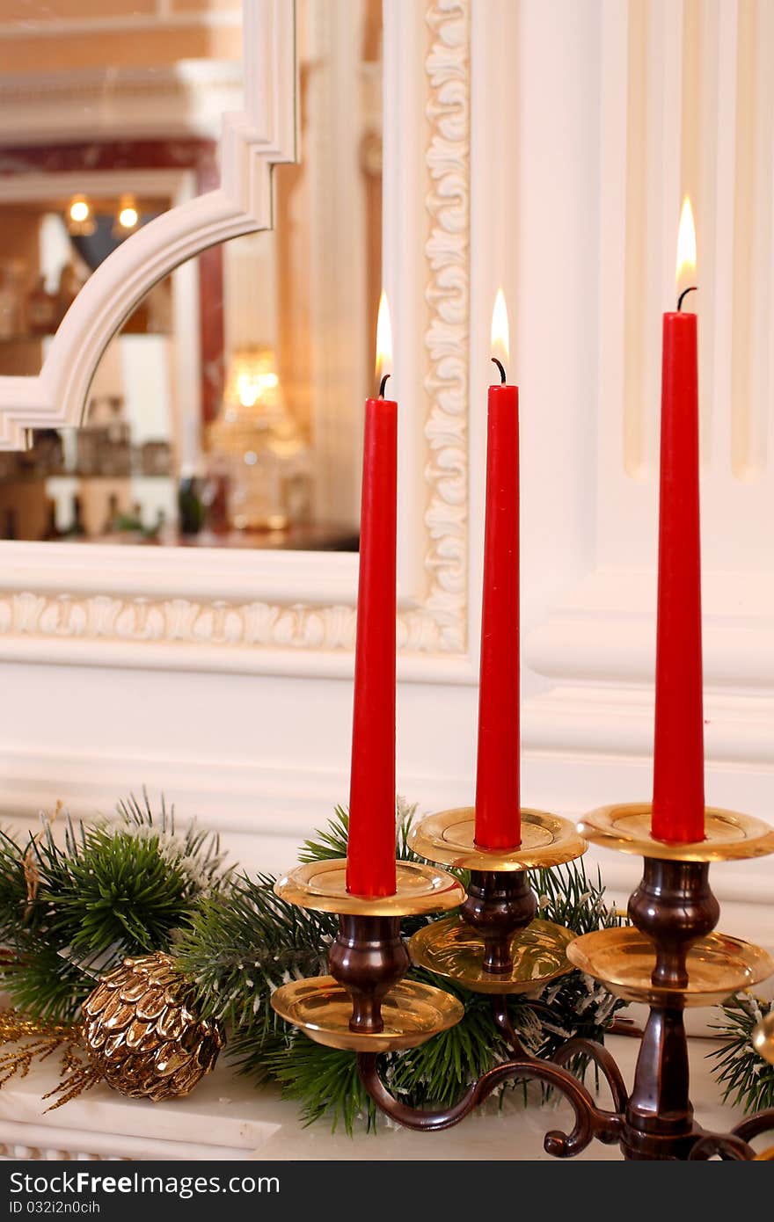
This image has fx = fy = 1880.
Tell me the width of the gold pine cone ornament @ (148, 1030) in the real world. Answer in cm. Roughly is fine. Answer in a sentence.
It's about 6 centimetres across.
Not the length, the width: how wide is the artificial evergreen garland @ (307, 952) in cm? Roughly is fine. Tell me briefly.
About 18 centimetres.
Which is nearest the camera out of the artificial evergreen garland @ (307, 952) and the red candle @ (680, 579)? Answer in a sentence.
The red candle is nearer.
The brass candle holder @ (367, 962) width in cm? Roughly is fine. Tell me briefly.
Around 8 centimetres, I'd say.
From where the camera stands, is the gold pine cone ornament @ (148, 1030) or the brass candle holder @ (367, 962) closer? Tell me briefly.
The brass candle holder, I think.
